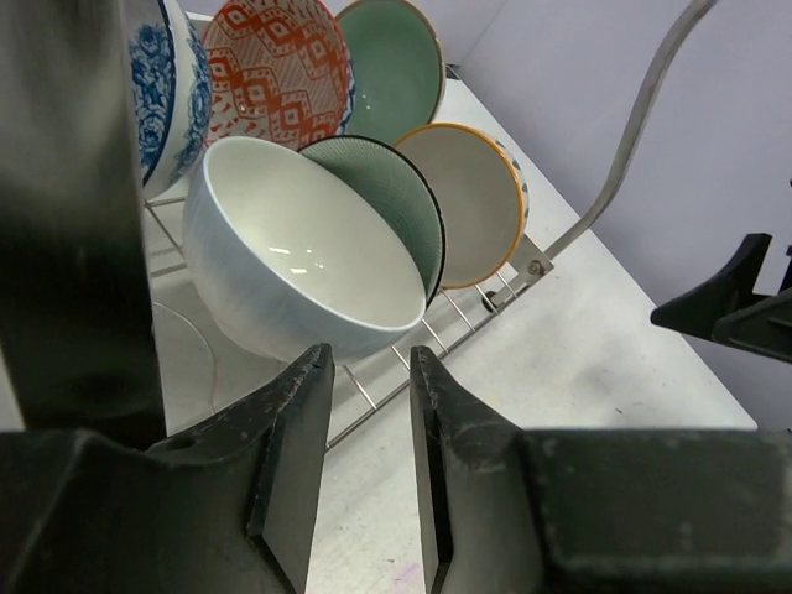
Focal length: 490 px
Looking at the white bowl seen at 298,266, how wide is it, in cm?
That'd be about 10.1 cm.
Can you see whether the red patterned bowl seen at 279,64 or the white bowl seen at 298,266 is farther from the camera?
The red patterned bowl is more distant.
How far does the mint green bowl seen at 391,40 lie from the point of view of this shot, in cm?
Looks like 37.1 cm.
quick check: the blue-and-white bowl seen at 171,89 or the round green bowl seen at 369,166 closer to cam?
The closer one is the blue-and-white bowl.
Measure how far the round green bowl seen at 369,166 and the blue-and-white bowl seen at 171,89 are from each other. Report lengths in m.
Around 0.097 m.
